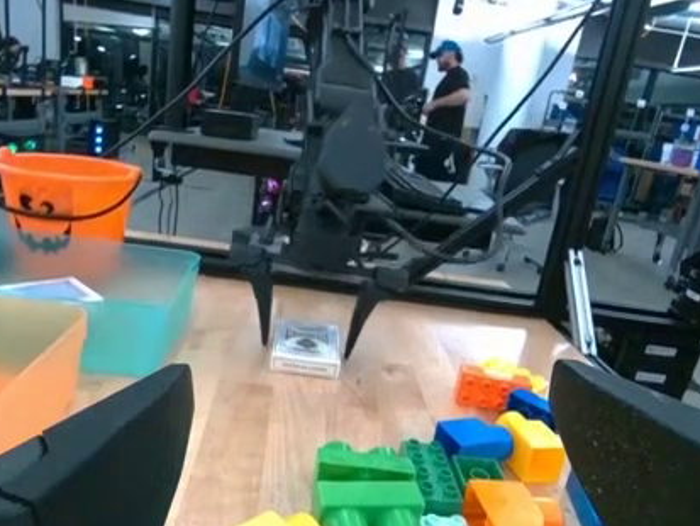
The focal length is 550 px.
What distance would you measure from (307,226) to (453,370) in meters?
0.220

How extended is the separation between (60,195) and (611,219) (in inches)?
184.40

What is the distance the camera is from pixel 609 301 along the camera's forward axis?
85.4 centimetres

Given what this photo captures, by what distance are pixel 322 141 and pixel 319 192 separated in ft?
0.145

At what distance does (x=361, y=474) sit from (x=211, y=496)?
0.096 meters

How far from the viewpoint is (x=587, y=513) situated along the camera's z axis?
0.364 metres

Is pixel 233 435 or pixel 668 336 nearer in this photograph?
pixel 233 435

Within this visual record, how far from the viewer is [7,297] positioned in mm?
410

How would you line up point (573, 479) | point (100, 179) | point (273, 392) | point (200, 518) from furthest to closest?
point (100, 179)
point (273, 392)
point (573, 479)
point (200, 518)

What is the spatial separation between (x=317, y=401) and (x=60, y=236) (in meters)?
0.349

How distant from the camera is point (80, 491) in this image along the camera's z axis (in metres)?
0.064

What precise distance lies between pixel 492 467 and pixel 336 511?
131 millimetres

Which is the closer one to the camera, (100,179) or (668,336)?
(100,179)

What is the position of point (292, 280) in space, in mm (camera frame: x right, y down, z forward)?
(-80, 25, 747)

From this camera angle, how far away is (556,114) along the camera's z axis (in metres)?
4.457

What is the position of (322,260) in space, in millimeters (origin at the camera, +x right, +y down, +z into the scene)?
(-27, -2, 528)

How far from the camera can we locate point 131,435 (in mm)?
77

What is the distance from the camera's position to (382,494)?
323 millimetres

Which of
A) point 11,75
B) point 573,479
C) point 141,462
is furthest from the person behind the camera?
point 11,75

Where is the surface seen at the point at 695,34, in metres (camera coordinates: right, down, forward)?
(2.896, -1.913, 4.827)

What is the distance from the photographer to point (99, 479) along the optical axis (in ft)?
0.225

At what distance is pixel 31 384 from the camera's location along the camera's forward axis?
1.058 feet

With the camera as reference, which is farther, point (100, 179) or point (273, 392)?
point (100, 179)
